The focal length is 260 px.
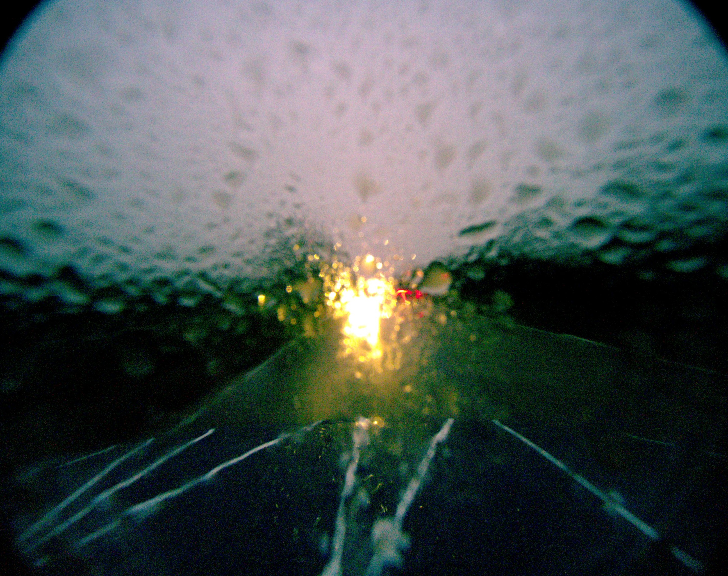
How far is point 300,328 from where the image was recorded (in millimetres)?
11266

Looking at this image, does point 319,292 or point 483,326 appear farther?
point 319,292

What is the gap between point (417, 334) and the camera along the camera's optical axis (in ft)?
29.2

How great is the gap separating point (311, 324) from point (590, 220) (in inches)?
576

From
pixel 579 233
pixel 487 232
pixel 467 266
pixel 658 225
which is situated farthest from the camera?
pixel 467 266

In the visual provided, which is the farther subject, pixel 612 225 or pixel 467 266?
pixel 467 266

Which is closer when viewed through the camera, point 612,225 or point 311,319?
point 612,225

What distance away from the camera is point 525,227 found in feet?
62.7

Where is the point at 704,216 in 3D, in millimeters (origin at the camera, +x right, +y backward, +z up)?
(10891, -8215, 2382)

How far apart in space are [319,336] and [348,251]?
40.8 m

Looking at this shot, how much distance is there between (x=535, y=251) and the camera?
19.8m

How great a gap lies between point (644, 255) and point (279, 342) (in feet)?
44.5

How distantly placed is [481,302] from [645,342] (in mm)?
12856

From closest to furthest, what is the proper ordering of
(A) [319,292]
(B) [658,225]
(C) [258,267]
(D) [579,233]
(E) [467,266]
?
(B) [658,225] → (D) [579,233] → (C) [258,267] → (E) [467,266] → (A) [319,292]

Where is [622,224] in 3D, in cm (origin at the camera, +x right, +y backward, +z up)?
(1267, -1259, 325)

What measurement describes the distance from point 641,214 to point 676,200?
97cm

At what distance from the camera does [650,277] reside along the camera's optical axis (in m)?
8.95

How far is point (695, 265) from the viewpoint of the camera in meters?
8.19

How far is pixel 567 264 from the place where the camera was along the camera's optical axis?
12997 millimetres

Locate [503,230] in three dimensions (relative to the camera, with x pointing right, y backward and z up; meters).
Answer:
(10.79, -20.04, 4.72)

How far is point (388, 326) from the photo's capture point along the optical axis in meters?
10.6

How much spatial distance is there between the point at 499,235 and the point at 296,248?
18.0 m

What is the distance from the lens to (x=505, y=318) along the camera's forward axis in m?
12.9
